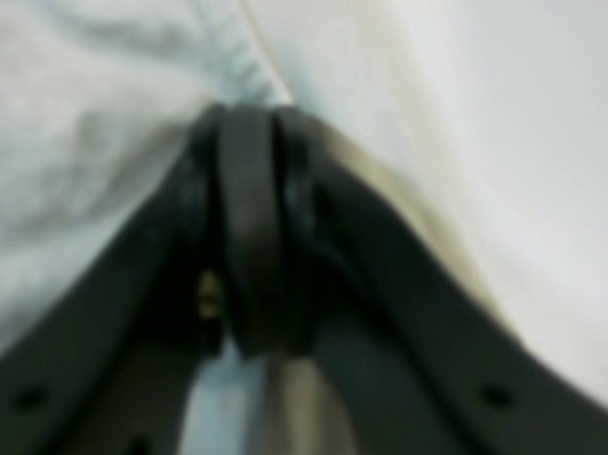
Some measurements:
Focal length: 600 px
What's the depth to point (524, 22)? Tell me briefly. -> Point (524, 22) sits about 11.8 centimeters away.
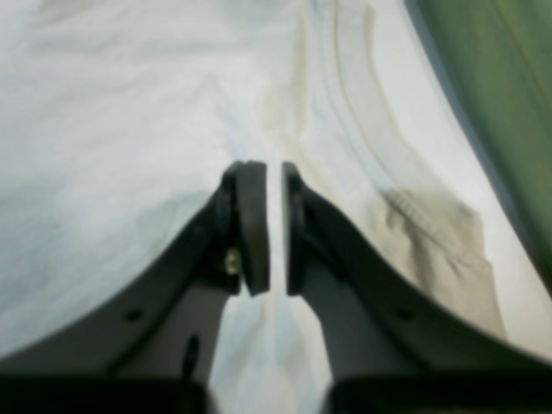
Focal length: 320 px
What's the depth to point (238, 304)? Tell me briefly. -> Point (238, 304) sits about 17.7 centimeters away.
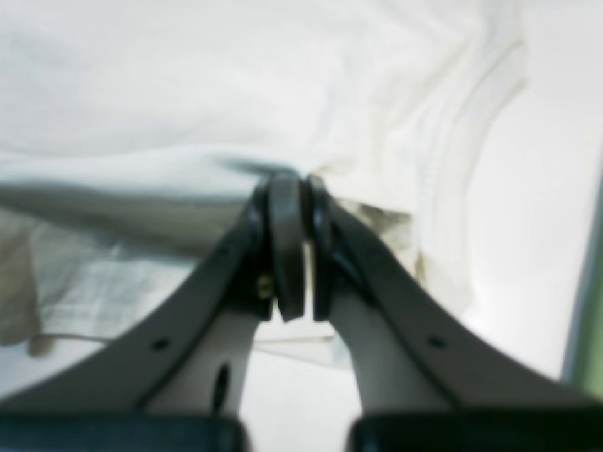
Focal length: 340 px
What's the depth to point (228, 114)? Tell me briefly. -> Point (228, 114) sits about 19.6 centimeters away.
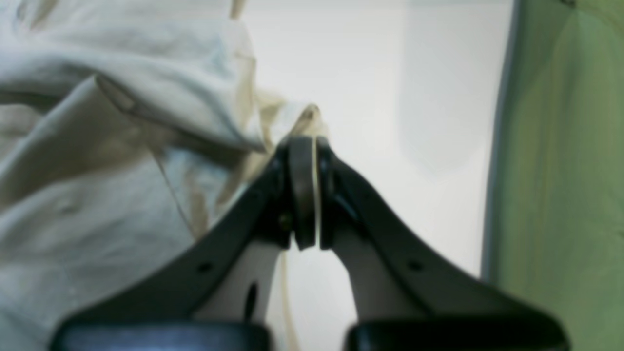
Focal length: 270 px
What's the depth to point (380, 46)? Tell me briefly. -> Point (380, 46) sits about 23.0 centimeters away.
